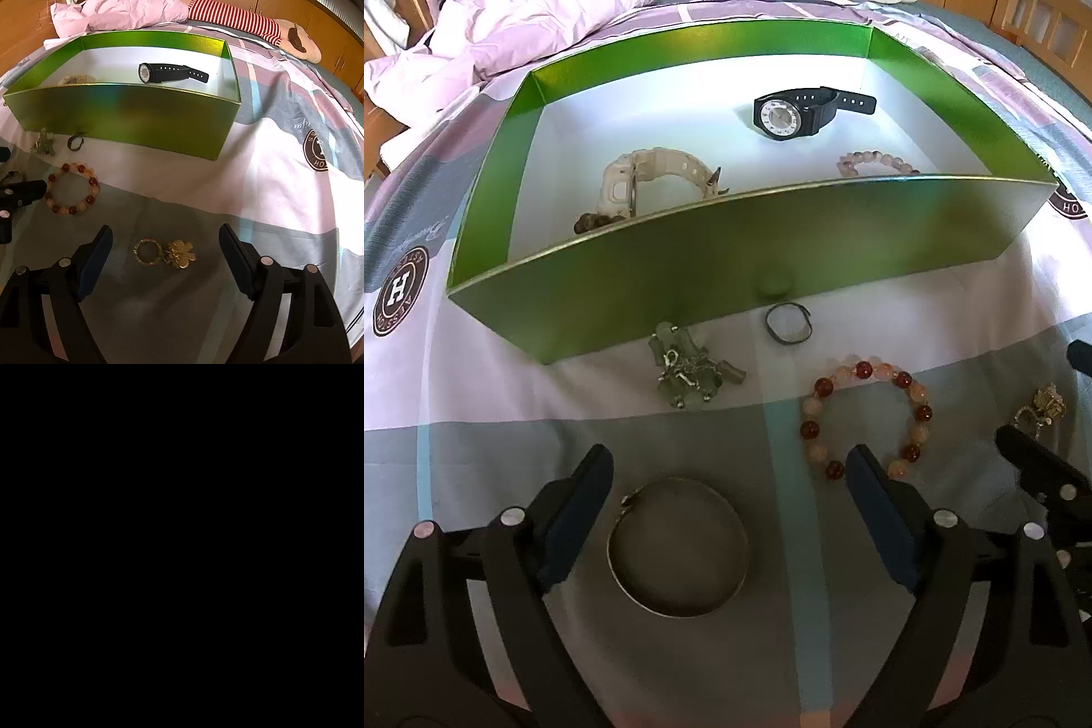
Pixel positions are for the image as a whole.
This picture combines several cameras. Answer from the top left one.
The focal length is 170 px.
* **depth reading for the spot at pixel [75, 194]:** 0.137 meters
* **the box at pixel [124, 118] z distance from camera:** 0.137 meters
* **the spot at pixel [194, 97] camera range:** 0.111 meters
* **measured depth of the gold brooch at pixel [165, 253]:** 0.125 meters
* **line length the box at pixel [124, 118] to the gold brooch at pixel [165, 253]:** 0.118 meters
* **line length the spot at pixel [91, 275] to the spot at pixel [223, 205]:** 0.118 meters
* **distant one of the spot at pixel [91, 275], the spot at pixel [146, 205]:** the spot at pixel [146, 205]
